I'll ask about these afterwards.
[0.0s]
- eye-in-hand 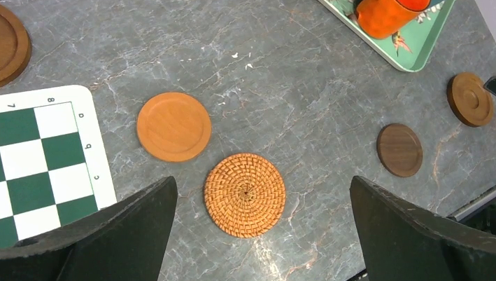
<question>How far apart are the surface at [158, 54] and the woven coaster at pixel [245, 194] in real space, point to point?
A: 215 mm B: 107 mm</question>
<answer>A: 215 mm</answer>
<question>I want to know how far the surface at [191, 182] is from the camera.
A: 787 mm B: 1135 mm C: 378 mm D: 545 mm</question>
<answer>C: 378 mm</answer>
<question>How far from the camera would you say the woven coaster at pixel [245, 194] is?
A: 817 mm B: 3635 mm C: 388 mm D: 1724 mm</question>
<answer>C: 388 mm</answer>
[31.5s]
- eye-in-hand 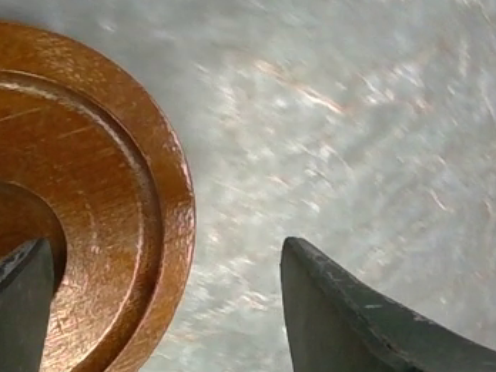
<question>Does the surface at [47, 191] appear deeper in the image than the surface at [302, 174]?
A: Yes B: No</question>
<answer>B: No</answer>
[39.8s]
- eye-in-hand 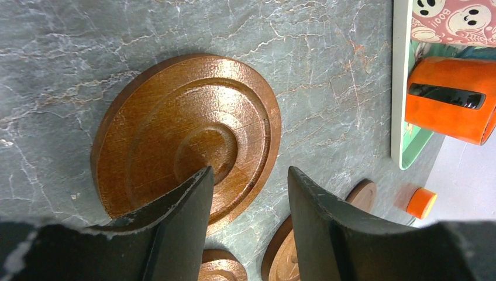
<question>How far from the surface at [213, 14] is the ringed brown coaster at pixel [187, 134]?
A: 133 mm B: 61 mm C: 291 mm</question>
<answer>B: 61 mm</answer>
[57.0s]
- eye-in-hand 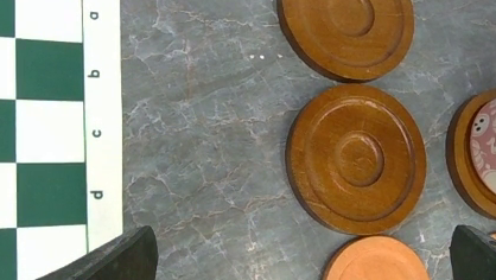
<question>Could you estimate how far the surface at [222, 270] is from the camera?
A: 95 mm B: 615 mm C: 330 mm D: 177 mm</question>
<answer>C: 330 mm</answer>
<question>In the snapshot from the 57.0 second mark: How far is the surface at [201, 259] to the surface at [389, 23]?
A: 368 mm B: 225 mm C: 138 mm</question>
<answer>B: 225 mm</answer>
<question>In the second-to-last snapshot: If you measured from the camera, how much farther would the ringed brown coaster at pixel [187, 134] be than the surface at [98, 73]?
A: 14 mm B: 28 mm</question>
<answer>B: 28 mm</answer>
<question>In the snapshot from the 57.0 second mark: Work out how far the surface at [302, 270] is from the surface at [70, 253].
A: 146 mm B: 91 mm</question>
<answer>A: 146 mm</answer>
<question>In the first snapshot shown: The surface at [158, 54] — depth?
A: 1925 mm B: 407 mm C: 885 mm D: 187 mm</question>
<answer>B: 407 mm</answer>
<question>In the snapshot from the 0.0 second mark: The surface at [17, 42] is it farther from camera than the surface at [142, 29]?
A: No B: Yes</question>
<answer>A: No</answer>
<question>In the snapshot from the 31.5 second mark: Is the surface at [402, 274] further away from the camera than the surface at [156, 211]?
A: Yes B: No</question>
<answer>A: Yes</answer>
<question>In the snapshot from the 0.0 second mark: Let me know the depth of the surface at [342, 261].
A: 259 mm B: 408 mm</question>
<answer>B: 408 mm</answer>
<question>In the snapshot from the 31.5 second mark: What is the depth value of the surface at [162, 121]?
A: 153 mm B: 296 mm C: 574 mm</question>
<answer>A: 153 mm</answer>
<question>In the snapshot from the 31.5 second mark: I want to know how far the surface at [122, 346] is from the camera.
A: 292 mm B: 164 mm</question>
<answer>B: 164 mm</answer>
